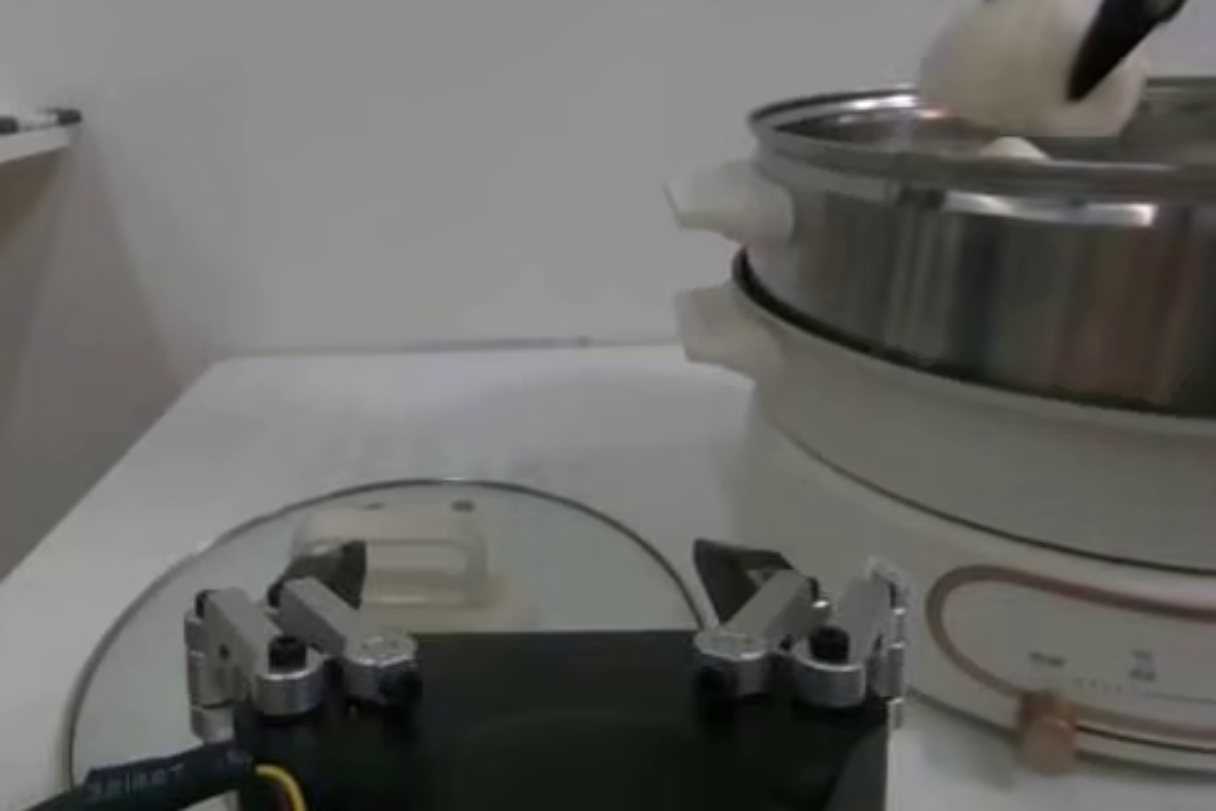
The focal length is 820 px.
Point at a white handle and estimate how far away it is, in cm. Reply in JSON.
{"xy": [727, 202], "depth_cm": 33.4}
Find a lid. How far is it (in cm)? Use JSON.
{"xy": [508, 583], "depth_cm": 37.3}
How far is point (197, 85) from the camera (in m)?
0.65
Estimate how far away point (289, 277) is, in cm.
70.8
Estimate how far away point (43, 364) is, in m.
0.75
